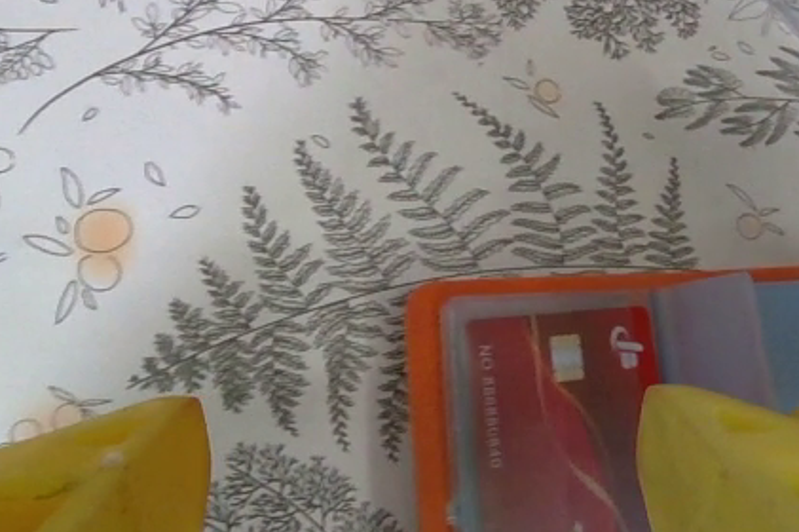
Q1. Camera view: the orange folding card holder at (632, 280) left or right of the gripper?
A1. right

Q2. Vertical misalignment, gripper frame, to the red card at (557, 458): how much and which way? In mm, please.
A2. down: 66 mm

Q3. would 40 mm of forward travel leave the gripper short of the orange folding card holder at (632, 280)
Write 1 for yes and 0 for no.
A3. 1

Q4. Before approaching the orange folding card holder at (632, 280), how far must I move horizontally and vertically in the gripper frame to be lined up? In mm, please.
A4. right: 57 mm, down: 44 mm

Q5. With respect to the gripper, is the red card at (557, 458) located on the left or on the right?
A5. right

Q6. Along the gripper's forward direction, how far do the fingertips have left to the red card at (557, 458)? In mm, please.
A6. 55 mm

